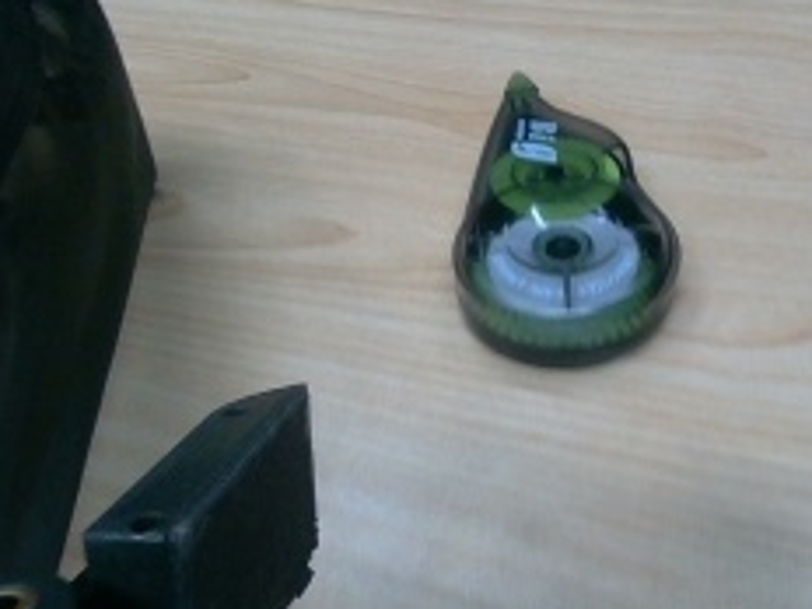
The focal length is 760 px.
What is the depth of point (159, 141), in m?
0.226
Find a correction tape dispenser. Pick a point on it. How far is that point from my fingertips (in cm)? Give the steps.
Where the fingertips would meet: at (563, 446), depth ≈ 11.2 cm
Correction tape dispenser: at (568, 243), depth ≈ 16.4 cm
Ahead = object depth - fingertip depth = 16.4 - 11.2 = 5.2 cm
Right of the fingertips ≈ 0.5 cm
Down from the fingertips ≈ -4.1 cm
Distance = √(ahead² + right² + down²) = √(5.2² + 0.5² + (-4.1)²) = 6.6 cm
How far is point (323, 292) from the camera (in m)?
0.182
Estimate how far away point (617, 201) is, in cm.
17.1
